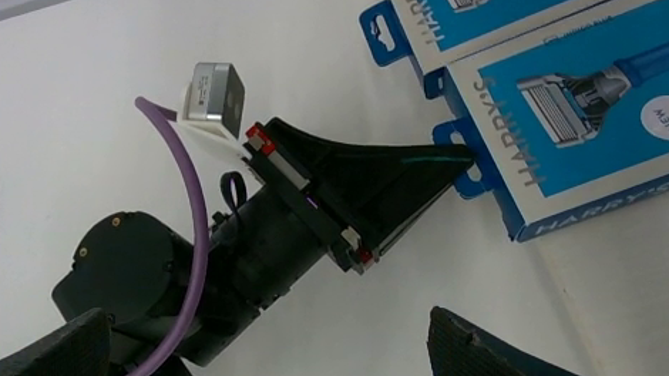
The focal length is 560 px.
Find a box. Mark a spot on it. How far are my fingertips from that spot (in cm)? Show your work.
Where the fingertips would meet: pixel (265, 322), depth ~ 14.9 cm
Box: pixel (598, 111), depth ~ 31.3 cm
Forward = object depth - fingertip depth = 31.3 - 14.9 = 16.4 cm
Right of the fingertips ~ 18.7 cm
Down from the fingertips ~ -9.6 cm
Distance = sqrt(forward**2 + right**2 + down**2) = sqrt(16.4**2 + 18.7**2 + (-9.6)**2) = 26.7 cm
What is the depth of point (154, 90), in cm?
55.9
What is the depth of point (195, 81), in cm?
34.5
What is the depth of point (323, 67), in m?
0.501
